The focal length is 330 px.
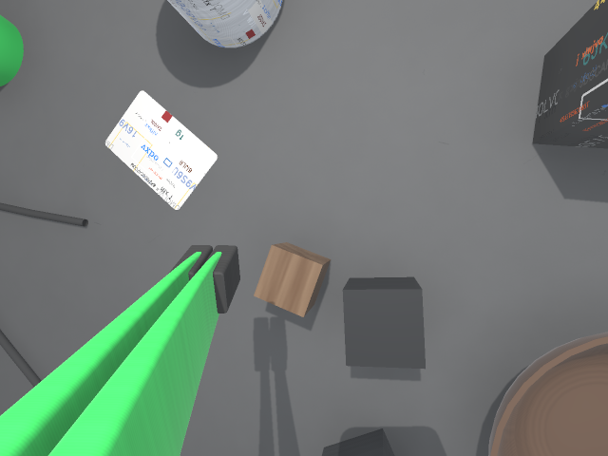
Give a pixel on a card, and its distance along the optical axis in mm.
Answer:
[161, 150], 261 mm

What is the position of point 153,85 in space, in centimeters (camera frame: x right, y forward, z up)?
(-11.7, 26.3, 11.1)

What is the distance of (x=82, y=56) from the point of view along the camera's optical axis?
0.28m

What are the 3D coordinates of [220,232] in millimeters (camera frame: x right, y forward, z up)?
(-62, 251, -3)

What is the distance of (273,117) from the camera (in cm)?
24.1

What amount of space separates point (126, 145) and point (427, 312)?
25.9 cm

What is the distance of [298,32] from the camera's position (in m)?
0.24

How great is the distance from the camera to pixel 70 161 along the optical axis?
0.28 metres

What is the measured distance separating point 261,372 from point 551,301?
19.9cm

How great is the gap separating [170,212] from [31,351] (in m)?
0.18

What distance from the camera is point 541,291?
0.20m

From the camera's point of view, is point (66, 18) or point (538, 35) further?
point (66, 18)

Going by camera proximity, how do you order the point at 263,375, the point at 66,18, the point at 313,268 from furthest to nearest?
the point at 66,18 → the point at 263,375 → the point at 313,268

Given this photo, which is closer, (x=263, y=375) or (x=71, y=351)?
(x=263, y=375)

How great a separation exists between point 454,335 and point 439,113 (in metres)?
0.15

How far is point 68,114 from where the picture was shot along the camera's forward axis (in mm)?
281

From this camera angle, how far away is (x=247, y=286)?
0.25 meters

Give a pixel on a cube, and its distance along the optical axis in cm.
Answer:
[384, 322], 18.2 cm

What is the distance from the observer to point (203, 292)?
4.04 inches

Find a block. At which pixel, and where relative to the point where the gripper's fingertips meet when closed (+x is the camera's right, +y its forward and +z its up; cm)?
(292, 277), offset (2.9, 6.6, -1.6)
